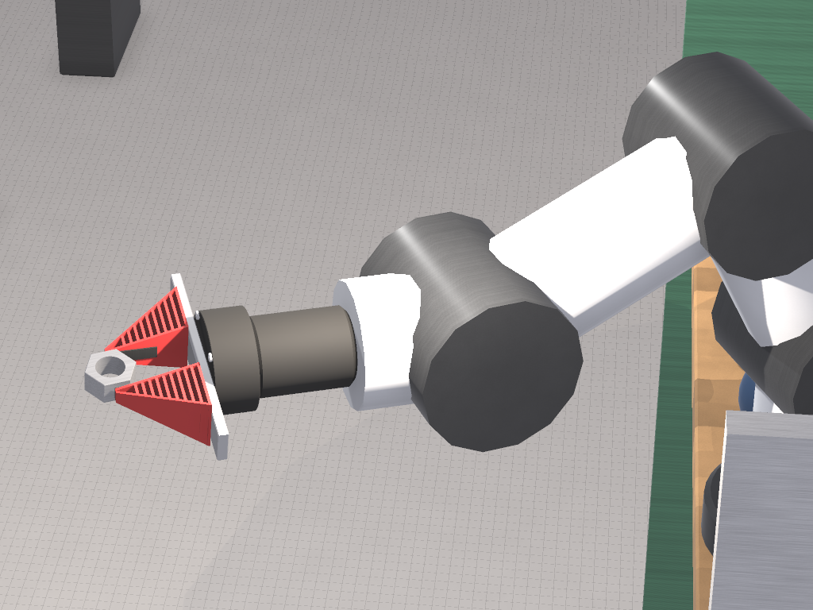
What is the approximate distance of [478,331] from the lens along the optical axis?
1434 mm

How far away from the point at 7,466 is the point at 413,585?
556 millimetres

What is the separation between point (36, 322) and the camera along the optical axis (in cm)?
354.3

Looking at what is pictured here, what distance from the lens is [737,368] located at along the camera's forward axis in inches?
74.52

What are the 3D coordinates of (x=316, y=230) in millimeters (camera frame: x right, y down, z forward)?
(-130, -107, 3761)

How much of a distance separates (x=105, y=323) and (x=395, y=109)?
0.744m

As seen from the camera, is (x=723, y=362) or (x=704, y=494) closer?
(x=704, y=494)

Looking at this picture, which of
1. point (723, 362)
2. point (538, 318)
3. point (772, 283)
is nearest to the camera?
point (538, 318)

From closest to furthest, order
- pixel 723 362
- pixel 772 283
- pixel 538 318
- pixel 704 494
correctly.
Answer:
1. pixel 538 318
2. pixel 772 283
3. pixel 704 494
4. pixel 723 362

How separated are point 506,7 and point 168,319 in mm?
2994

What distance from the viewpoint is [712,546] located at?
5.559ft

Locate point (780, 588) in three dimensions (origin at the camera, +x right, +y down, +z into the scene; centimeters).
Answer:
(18.1, 13.7, 126.7)

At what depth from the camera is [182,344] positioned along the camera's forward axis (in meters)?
1.466

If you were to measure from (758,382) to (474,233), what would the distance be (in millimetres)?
238

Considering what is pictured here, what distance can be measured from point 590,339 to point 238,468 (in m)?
0.549

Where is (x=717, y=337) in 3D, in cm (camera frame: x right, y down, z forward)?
(19.9, 2.1, 167.1)

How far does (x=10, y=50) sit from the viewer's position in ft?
13.924

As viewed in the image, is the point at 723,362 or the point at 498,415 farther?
the point at 723,362

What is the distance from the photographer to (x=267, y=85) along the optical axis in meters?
4.147

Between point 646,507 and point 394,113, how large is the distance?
3.519 feet

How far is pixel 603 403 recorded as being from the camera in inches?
133.51

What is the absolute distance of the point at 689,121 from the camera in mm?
1513

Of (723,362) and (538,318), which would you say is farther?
(723,362)
